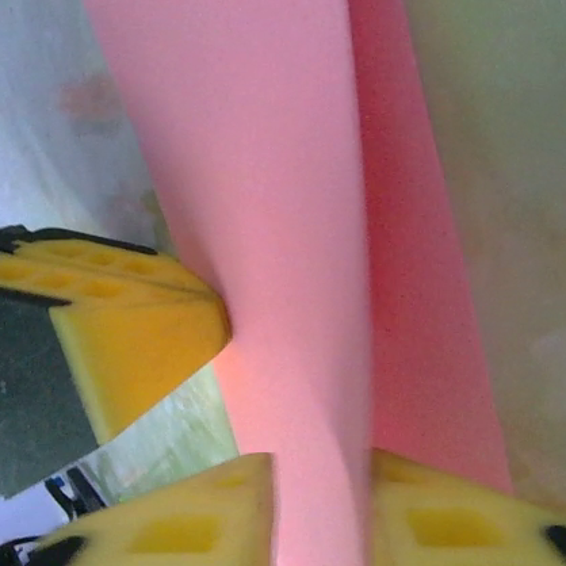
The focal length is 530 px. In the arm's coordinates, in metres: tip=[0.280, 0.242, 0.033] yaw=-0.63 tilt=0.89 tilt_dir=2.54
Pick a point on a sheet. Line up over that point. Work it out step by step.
Sheet: at (260, 146)
Spot straight below the gripper: (390, 424)
Error right in the picture ≈ -0.035 m
Error up in the picture ≈ 0.048 m
Picture right, in the arm's axes = (cos(yaw), sin(yaw)) = (cos(-0.63), sin(-0.63)) = (0.808, -0.589)
Picture up, in the arm's axes = (-sin(yaw), cos(yaw)) = (0.589, 0.808)
Move = error right · picture right + error up · picture up = -0.035 · (0.808, -0.589) + 0.048 · (0.589, 0.808) = (0.000, 0.059) m
Goal = tip + move = (0.280, 0.242) + (0.000, 0.059) = (0.280, 0.301) m
Distance to move = √(0.000² + 0.059²) = 0.059 m
Lined up already (within 0.02 m)? 0.059 ≥ 0.02, so no
